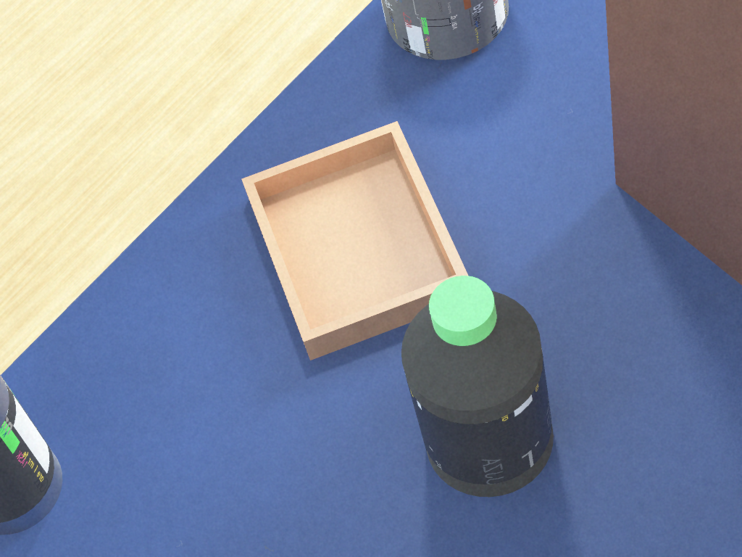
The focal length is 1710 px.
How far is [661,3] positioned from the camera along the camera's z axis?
0.800m

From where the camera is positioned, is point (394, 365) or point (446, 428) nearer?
point (446, 428)

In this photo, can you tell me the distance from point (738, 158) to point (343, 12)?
140.9 centimetres

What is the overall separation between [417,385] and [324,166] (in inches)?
8.80

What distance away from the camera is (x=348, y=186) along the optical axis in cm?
99.5

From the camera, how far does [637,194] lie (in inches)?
37.70

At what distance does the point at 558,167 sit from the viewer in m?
0.984

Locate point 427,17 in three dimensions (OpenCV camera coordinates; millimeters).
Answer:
(33, -152, 1001)

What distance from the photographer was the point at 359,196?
0.991 meters

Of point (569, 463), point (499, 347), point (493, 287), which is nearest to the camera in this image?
point (499, 347)

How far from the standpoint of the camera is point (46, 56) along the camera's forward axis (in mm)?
2238

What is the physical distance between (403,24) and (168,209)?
178 millimetres

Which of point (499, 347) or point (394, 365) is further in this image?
point (394, 365)

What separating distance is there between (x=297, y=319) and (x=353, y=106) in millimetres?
163

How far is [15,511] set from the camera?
0.892 meters

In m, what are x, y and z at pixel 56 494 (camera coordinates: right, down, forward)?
(-0.168, 0.115, 0.915)

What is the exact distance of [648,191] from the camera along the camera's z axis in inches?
37.10
